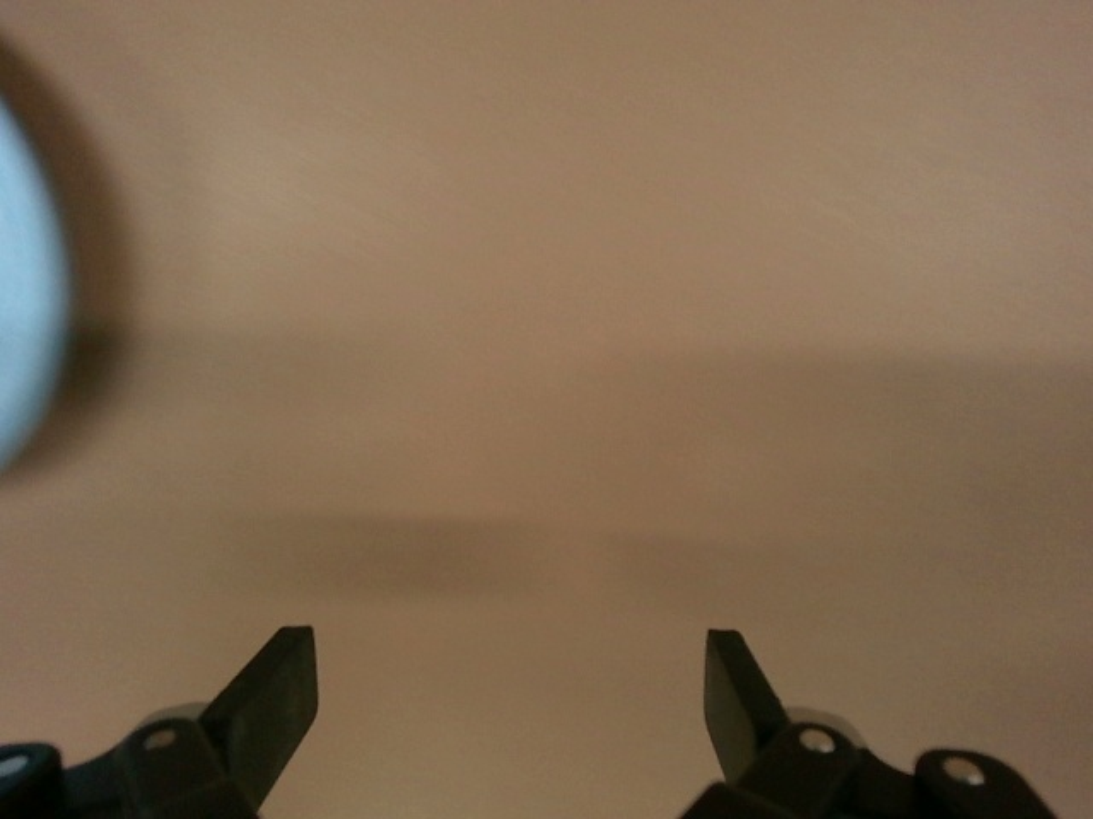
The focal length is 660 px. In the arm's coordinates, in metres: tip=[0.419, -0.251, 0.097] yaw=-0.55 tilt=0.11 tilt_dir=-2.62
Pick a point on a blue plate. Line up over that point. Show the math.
Blue plate: at (36, 282)
Spot straight below the gripper: (539, 522)
Offset right in the picture ≈ -0.175 m
Offset up in the picture ≈ 0.100 m
Picture right, in the arm's axes = (cos(yaw), sin(yaw)) = (cos(-0.55), sin(-0.55)) = (0.853, -0.523)
Picture up, in the arm's axes = (-sin(yaw), cos(yaw)) = (0.523, 0.853)
Move = offset right × picture right + offset up × picture up = -0.175 × (0.853, -0.523) + 0.100 × (0.523, 0.853) = (-0.097, 0.177) m
Goal = tip + move = (0.419, -0.251) + (-0.097, 0.177) = (0.322, -0.074) m
Distance to move = √((-0.097)² + 0.177²) = 0.202 m
Lined up already (within 0.02 m)? 0.202 ≥ 0.02, so no
